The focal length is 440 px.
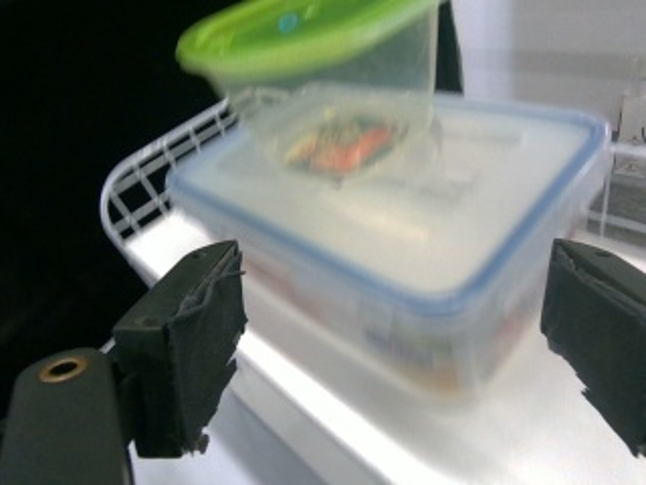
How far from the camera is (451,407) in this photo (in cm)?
17.5

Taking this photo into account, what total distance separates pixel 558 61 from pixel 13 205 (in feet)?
5.59

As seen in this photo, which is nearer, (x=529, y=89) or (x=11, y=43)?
(x=11, y=43)

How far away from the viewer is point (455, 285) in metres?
0.14

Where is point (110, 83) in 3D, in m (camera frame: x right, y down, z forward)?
(-0.532, -0.399, 1.140)

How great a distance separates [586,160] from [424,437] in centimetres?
12.4

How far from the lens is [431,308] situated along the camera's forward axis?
0.14m

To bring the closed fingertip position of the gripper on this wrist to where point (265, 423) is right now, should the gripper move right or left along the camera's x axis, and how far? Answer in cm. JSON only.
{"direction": "left", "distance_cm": 7.0}

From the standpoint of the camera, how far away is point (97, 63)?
1.11m

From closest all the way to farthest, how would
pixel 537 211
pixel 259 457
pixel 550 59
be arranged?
pixel 537 211
pixel 259 457
pixel 550 59

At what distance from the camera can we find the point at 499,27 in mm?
1585

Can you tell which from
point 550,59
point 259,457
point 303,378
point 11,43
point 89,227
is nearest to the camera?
point 303,378

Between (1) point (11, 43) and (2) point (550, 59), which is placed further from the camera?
(2) point (550, 59)

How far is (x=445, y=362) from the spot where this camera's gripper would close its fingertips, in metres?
0.06

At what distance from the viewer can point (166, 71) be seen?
121.4 centimetres

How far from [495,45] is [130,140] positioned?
134.8 cm

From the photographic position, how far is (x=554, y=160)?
0.17m

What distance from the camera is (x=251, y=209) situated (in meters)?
0.21

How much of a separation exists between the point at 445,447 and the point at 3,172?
123.1 centimetres

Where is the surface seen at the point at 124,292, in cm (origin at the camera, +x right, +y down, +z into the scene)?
(-59.0, 14.8, 135.6)

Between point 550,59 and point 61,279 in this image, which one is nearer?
point 61,279

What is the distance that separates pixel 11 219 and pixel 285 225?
119.9 cm

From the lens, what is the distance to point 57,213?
117.5 cm

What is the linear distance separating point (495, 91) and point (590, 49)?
42.9 centimetres

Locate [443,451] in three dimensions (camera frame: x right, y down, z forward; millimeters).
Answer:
(46, 80, 165)

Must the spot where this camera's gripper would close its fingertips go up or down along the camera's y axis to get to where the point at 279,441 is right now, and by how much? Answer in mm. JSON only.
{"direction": "down", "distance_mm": 176}

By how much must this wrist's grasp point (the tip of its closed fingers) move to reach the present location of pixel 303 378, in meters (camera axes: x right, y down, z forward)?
(-0.026, 0.057, 0.094)
